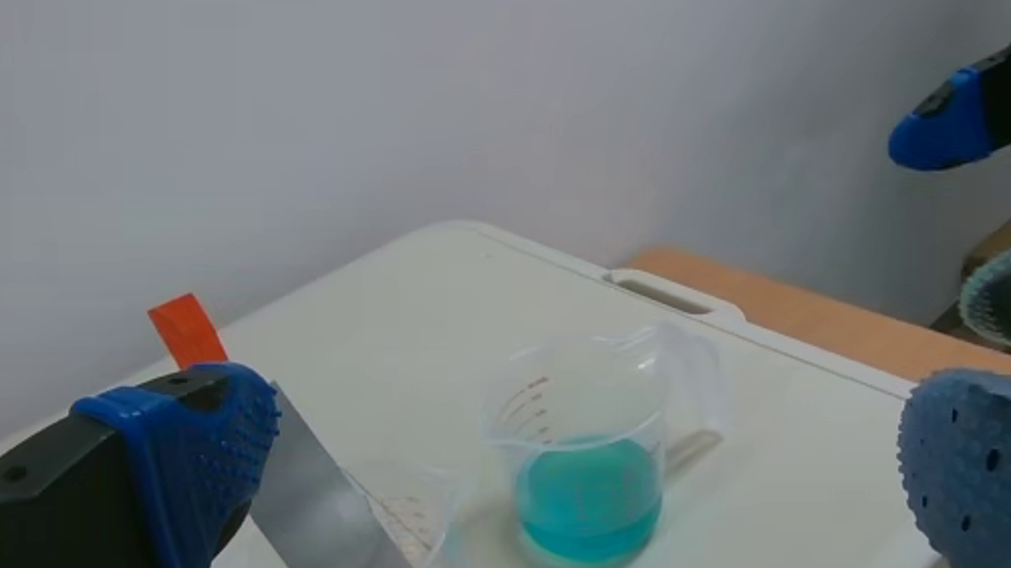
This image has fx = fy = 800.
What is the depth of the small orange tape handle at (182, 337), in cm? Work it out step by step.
Physical size ≈ 1.8 cm
Endpoints: (168, 346), (210, 322)
Size in pixels = √((210 − 168)² + (346 − 322)²) = 48 px
Depth = focal length × physical size ÷ size in pixels = 800 × 1.8 ÷ 48 = 30.0 cm
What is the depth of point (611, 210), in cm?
106.5
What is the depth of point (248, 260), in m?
0.773
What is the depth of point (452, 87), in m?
0.839
